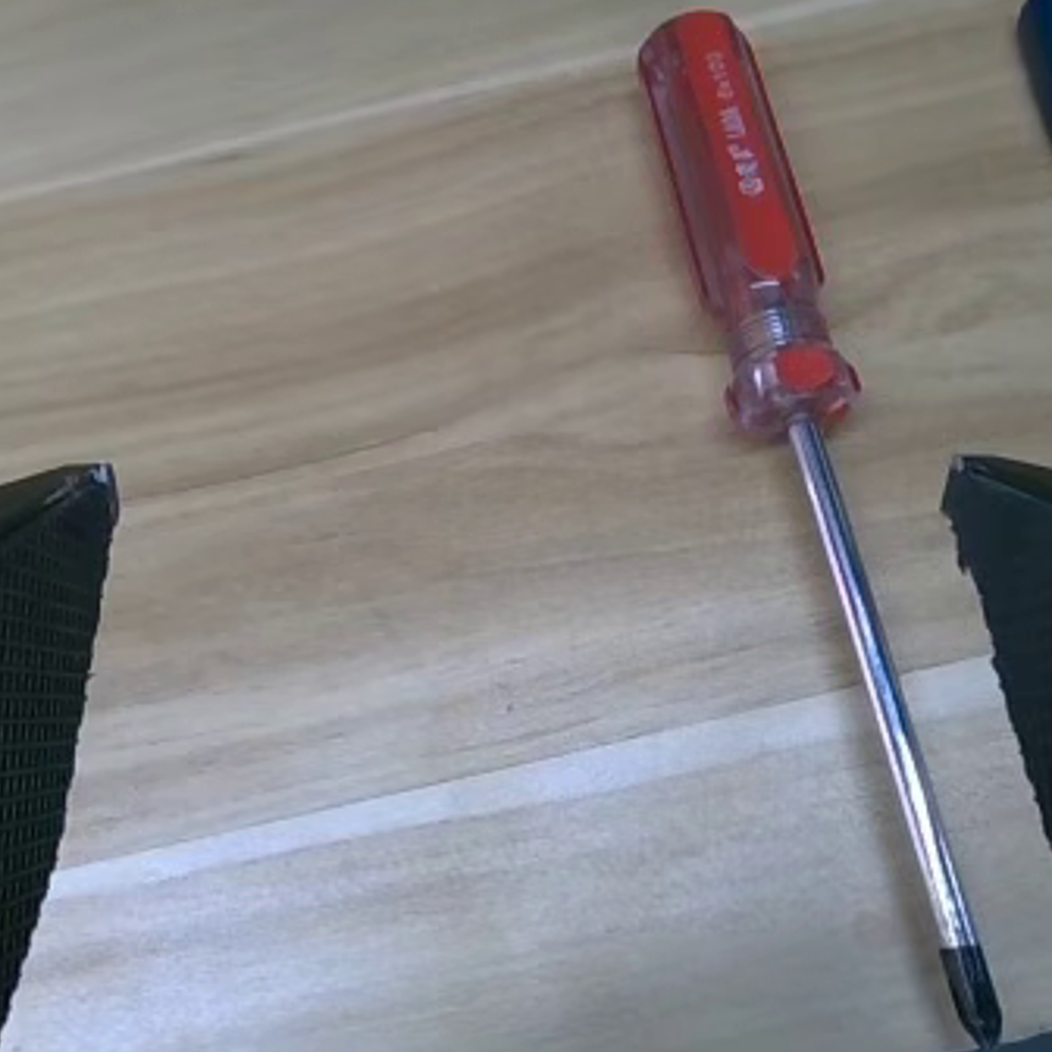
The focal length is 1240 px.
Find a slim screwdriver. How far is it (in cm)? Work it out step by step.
Location: (746, 226)
Endpoints: (679, 16), (990, 1044)
Apparent size = √((990 − 679)² + (1044 − 16)²) = 1074 px
Real size ≈ 18.5 cm
Depth = focal length × real size ÷ apparent size = 1240 × 18.5 ÷ 1074 = 21.4 cm
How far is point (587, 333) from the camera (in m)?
0.238
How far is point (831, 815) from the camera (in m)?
0.196
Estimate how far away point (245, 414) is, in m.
0.239
